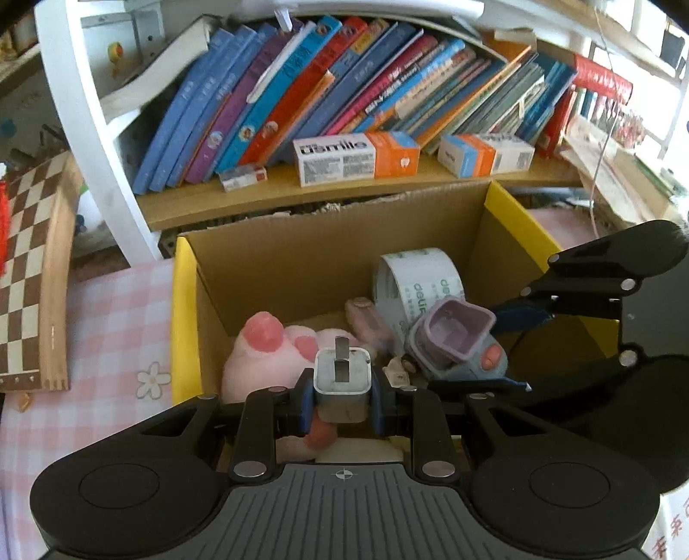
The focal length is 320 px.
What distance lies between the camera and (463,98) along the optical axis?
1.134ft

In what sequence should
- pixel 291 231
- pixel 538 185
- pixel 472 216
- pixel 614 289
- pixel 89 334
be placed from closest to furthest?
pixel 614 289 < pixel 291 231 < pixel 472 216 < pixel 89 334 < pixel 538 185

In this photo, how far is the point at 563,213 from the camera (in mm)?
404

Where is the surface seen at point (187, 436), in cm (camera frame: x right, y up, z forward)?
(-3.9, -3.4, 6.7)

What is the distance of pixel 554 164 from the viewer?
1.398 feet

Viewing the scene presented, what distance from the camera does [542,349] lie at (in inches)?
8.25

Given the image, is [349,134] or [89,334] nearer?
[89,334]

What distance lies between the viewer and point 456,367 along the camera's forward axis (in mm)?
154

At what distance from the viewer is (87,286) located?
0.307 metres

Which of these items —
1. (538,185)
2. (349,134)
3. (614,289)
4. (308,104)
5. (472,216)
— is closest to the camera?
(614,289)

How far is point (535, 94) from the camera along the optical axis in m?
0.352

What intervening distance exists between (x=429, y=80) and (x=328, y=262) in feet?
0.946

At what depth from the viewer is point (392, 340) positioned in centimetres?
21.3

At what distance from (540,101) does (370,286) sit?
424mm

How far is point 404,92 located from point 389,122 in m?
0.047

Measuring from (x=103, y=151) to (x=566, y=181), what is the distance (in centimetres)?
61.7

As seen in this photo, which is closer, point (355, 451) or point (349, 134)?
point (355, 451)

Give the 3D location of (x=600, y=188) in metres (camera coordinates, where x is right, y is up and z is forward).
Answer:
(0.341, 0.145, 0.310)

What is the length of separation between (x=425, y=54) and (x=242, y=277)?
330 mm

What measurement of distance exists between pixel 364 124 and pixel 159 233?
0.289 m

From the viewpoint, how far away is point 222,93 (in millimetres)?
289

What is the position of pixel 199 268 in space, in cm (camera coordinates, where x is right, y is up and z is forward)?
(-9.9, 1.9, 20.1)

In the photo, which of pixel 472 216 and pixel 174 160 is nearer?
pixel 472 216
